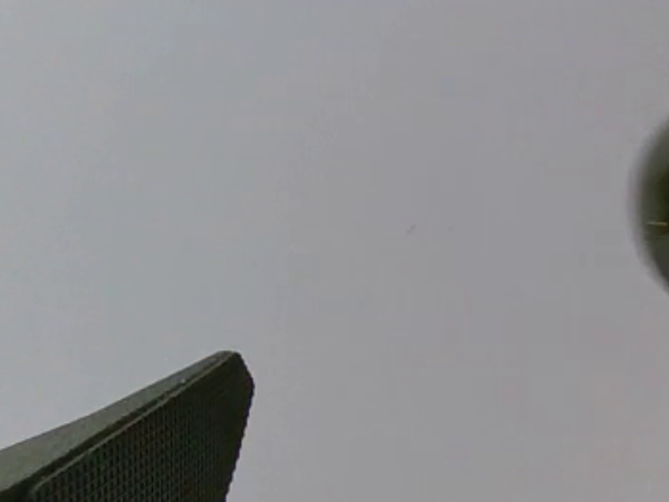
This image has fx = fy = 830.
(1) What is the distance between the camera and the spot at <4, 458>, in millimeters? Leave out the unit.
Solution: 104
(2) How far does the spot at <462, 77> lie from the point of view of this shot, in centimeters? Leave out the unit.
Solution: 64.3
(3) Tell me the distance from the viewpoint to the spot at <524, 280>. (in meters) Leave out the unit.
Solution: 0.638
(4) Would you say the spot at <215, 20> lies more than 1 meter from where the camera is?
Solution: no
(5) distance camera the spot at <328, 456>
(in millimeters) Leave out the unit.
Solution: 661
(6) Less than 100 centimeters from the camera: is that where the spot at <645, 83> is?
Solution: yes
